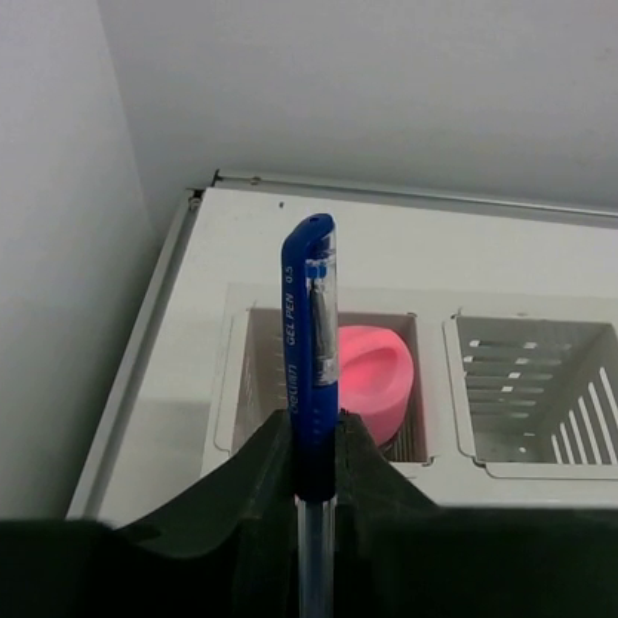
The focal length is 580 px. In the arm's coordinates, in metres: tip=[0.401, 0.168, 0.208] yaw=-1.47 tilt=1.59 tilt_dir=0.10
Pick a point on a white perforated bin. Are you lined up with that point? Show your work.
White perforated bin: pixel (535, 408)
Going straight down, the gripper lands at: (312, 428)
Offset right in the picture ≈ 0.122 m
Offset up in the picture ≈ 0.107 m
Picture right, in the arm's axes = (cos(yaw), sin(yaw)) = (cos(-1.47), sin(-1.47)) = (0.101, -0.995)
Picture up, in the arm's axes = (-sin(yaw), cos(yaw)) = (0.995, 0.101)
Move = offset right × picture right + offset up × picture up = 0.122 × (0.101, -0.995) + 0.107 × (0.995, 0.101) = (0.119, -0.111) m
New position = tip + move = (0.401, 0.168) + (0.119, -0.111) = (0.520, 0.057) m
Length of the move = √(0.119² + (-0.111)²) = 0.163 m
Lined up (within 0.02 m)? 0.163 ≥ 0.02, so no
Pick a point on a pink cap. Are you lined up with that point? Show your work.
Pink cap: pixel (378, 374)
Going straight down, the gripper lands at: (312, 428)
Offset right in the picture ≈ 0.024 m
Offset up in the picture ≈ 0.054 m
Picture right, in the arm's axes = (cos(yaw), sin(yaw)) = (cos(-1.47), sin(-1.47)) = (0.101, -0.995)
Picture up, in the arm's axes = (-sin(yaw), cos(yaw)) = (0.995, 0.101)
Move = offset right × picture right + offset up × picture up = 0.024 × (0.101, -0.995) + 0.054 × (0.995, 0.101) = (0.056, -0.018) m
New position = tip + move = (0.401, 0.168) + (0.056, -0.018) = (0.457, 0.150) m
Length of the move = √(0.056² + (-0.018)²) = 0.059 m
Lined up (within 0.02 m)? 0.059 ≥ 0.02, so no
